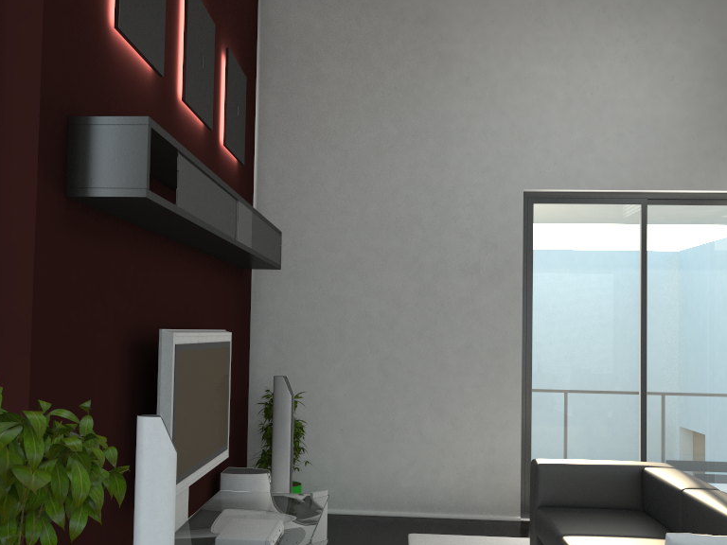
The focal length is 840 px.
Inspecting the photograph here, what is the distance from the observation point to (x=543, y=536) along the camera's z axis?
5150 millimetres

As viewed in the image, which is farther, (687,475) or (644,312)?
(644,312)

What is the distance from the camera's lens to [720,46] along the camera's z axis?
7.03 metres

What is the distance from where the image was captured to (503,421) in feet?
22.6

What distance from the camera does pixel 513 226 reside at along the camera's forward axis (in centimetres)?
699

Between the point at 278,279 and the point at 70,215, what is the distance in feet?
13.0

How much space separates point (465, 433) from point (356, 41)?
3.41 meters

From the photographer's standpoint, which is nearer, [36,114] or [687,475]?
[36,114]

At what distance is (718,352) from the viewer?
698 centimetres

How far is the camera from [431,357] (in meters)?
6.94

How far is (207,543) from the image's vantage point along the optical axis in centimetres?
414

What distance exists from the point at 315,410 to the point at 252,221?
2.22 meters

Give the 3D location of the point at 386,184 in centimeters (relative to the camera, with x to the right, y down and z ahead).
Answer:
(19, -74, 706)

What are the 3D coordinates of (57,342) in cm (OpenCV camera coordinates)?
(-111, 25, 300)

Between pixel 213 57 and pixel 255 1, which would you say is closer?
pixel 213 57

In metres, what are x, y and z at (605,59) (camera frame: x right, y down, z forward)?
(1.99, -1.76, 7.06)

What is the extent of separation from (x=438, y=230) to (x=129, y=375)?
3.71m

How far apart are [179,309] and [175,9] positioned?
1.65m

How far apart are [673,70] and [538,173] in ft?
4.53

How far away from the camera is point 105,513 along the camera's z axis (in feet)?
11.5

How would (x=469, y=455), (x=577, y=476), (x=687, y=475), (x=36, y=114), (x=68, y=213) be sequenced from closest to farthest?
(x=36, y=114)
(x=68, y=213)
(x=687, y=475)
(x=577, y=476)
(x=469, y=455)

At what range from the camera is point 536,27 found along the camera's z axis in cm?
710

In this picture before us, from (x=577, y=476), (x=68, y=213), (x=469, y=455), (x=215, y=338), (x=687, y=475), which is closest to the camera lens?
(x=68, y=213)
